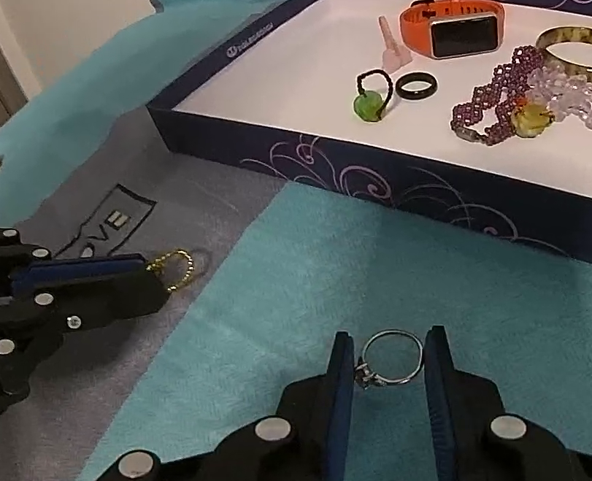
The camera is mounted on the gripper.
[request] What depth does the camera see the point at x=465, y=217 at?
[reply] About 0.151 metres
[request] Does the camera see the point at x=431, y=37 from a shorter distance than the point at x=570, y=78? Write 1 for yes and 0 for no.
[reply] 0
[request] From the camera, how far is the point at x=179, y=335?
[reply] About 0.166 metres
